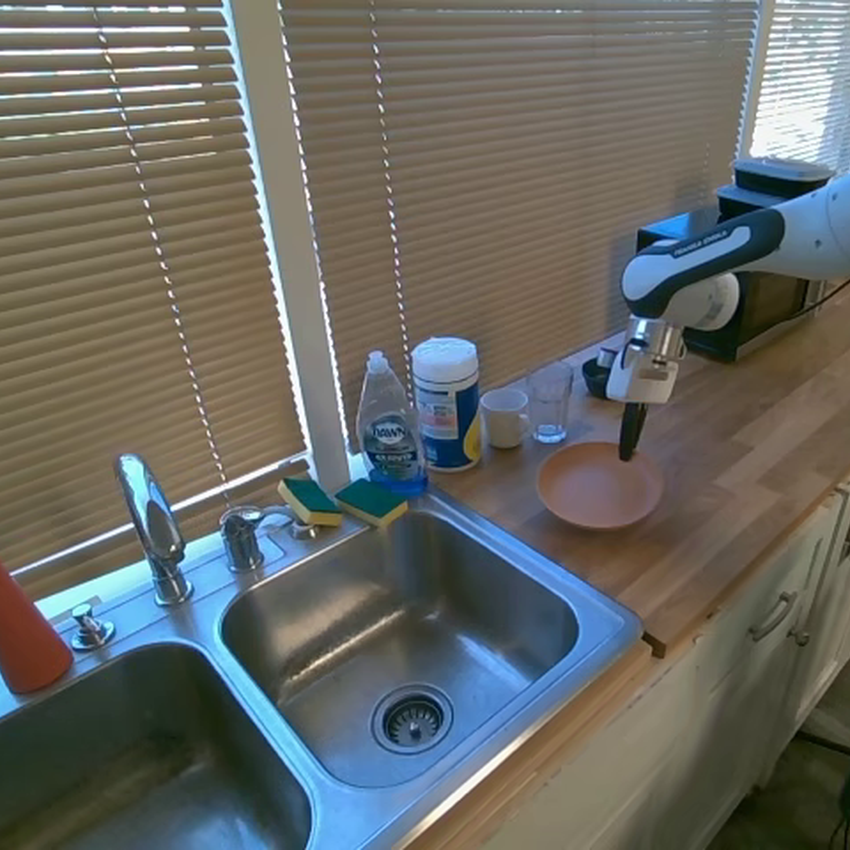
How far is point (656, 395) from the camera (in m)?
1.15
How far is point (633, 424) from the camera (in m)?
1.13
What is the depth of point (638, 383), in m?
1.08
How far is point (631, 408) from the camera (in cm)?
112.3
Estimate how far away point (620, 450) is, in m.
1.15
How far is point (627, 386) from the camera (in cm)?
104.8
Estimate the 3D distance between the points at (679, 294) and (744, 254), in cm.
11.7
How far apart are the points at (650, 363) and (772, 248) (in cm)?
30.4
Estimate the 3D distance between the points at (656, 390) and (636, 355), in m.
0.12
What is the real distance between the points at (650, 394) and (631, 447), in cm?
9.0
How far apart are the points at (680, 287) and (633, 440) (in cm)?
29.0
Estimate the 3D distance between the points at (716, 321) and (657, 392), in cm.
17.6
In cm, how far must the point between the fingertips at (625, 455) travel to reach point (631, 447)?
2.3
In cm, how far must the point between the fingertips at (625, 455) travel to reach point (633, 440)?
3.4
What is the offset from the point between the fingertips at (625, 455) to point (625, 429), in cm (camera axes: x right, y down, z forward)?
-0.3, -4.3, -1.8
